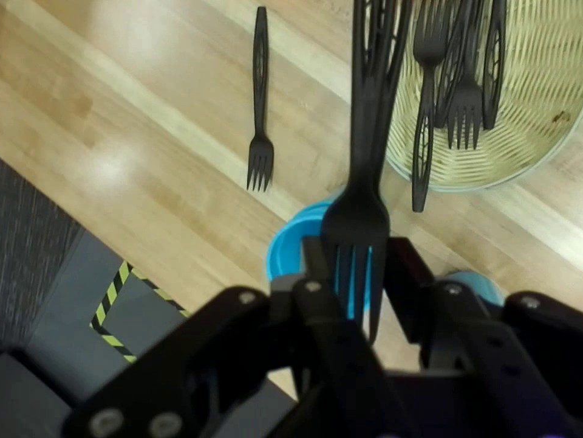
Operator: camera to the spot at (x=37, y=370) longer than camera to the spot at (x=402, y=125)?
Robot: yes
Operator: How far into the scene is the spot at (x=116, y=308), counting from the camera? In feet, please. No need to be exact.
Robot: 7
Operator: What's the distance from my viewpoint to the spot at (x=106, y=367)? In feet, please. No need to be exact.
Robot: 7
